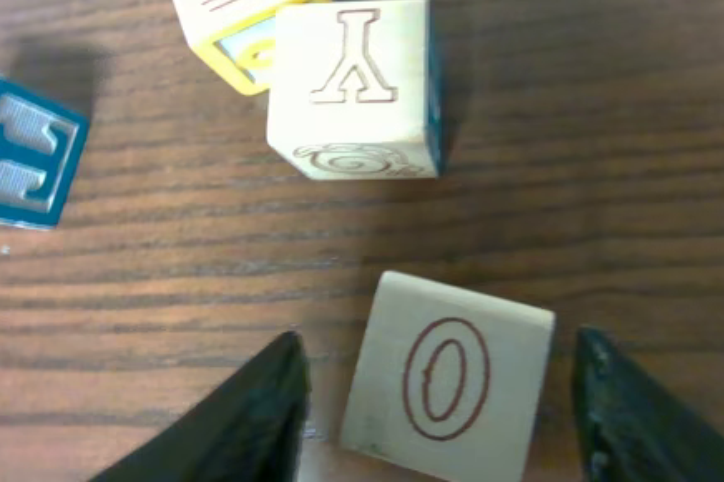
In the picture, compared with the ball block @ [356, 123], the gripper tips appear lower.
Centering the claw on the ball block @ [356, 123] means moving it 14 millimetres to the left and 39 millimetres up.
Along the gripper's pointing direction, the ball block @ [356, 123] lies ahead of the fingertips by 24 millimetres.
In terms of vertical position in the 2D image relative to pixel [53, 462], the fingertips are further up.
